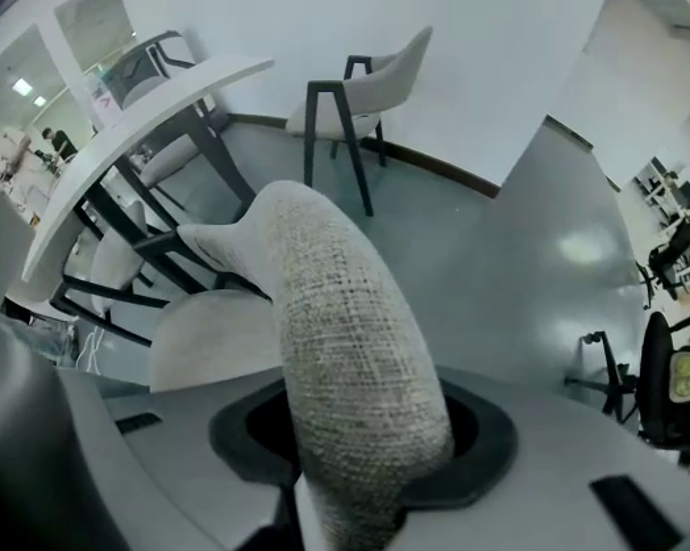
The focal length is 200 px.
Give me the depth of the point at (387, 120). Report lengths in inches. Around 38.0 in.
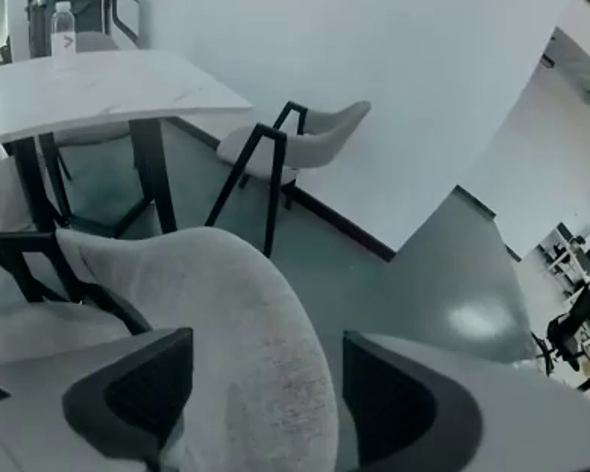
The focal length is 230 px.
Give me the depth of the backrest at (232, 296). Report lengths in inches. Around 6.8 in.
